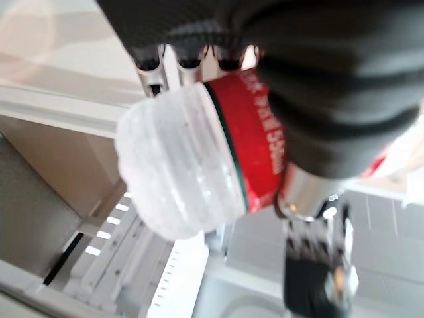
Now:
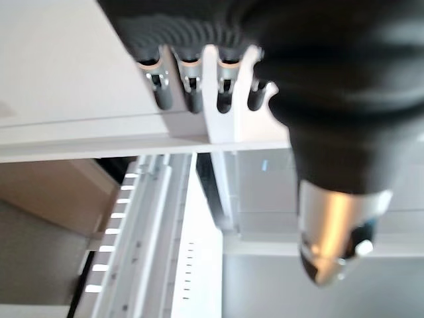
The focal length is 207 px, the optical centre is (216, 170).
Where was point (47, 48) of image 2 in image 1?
hidden
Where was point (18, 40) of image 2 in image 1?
[108, 34]
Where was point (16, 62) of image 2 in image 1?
[99, 50]
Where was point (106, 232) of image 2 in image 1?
[117, 207]
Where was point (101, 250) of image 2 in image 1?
[108, 219]
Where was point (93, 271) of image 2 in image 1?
[96, 236]
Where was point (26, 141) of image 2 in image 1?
[74, 113]
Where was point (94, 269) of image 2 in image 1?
[98, 234]
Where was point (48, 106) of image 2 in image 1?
[107, 90]
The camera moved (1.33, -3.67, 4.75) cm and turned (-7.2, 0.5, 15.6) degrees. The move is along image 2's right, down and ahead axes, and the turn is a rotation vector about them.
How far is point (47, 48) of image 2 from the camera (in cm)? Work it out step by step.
Same point in image 1: hidden, so can't triangulate
Depth by eye ≈ 24.5 cm
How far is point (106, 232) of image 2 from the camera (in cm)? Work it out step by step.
Same point in image 1: (117, 207)
Lens distortion: small
Corrected for the turn = (117, 207) rotated by (7.2, -0.5, -15.6) degrees = (127, 206)
Parallax in y = 206 - 232 = -26 px
Pixels from centre = 206 - 170 = 36 px
Depth = (focal length · move down - pixels from centre · move ahead) / parallax = (207 · (-3.67) - 36 · 4.75) / (-26) = (-759.69 - 171) / (-26) = -930.69 / (-26) = 35.8 cm
